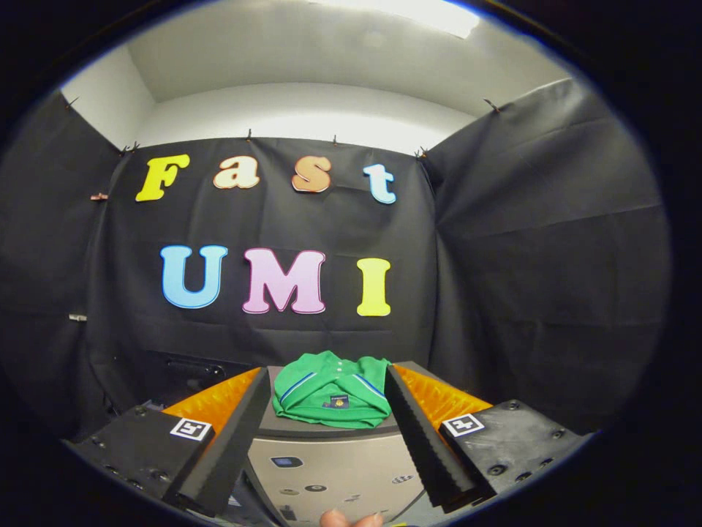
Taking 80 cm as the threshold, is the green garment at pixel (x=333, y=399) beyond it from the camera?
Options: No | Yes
No

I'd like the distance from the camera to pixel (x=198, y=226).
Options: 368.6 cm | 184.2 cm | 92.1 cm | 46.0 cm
92.1 cm

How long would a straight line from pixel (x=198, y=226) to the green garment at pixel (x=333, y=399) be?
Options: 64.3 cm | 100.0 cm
100.0 cm

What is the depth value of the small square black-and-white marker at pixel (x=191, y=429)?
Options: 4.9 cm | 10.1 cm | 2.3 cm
4.9 cm

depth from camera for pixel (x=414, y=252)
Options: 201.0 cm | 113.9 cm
113.9 cm

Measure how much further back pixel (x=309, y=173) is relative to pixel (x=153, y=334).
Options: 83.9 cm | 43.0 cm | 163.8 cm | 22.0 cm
43.0 cm

